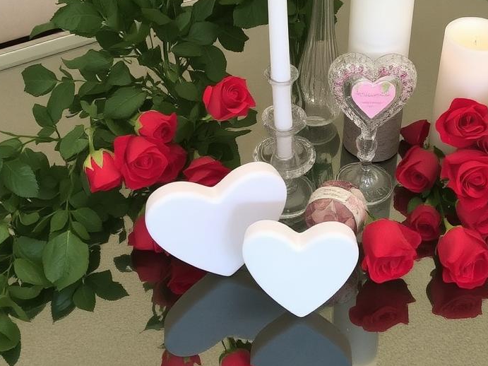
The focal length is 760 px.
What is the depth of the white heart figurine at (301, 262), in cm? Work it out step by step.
Edge pixels: (242, 254), (359, 254)
Physical size ≈ 10.7 cm
Size in the image = 359 - 242 = 117 px
Depth = focal length · physical size / size in the image = 760 · 10.7 / 117 = 69.5 cm
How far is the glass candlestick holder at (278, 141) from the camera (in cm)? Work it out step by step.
Edge pixels: (270, 80), (300, 218)
Physical size ≈ 15.7 cm
Size in the image = √((300 - 270)² + (218 - 80)²) = 141 px
Depth = focal length · physical size / size in the image = 760 · 15.7 / 141 = 84.6 cm
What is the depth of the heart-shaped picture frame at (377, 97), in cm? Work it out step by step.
Edge pixels: (328, 83), (416, 83)
Physical size ≈ 9.4 cm
Size in the image = 416 - 328 = 88 px
Depth = focal length · physical size / size in the image = 760 · 9.4 / 88 = 81.2 cm
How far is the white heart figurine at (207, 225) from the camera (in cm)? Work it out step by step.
Edge pixels: (144, 213), (282, 213)
Physical size ≈ 13.2 cm
Size in the image = 282 - 144 = 138 px
Depth = focal length · physical size / size in the image = 760 · 13.2 / 138 = 72.7 cm
